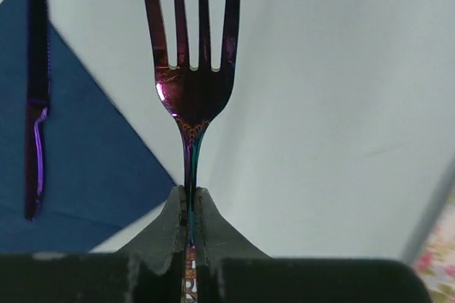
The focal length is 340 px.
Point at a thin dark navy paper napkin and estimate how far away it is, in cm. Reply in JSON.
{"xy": [107, 180], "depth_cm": 29.0}
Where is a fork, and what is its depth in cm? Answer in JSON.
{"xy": [193, 93], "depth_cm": 11.7}
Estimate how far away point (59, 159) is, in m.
0.29
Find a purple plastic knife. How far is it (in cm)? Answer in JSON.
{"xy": [37, 2], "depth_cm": 25.1}
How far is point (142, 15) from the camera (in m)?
0.25
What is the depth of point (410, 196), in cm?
27.0
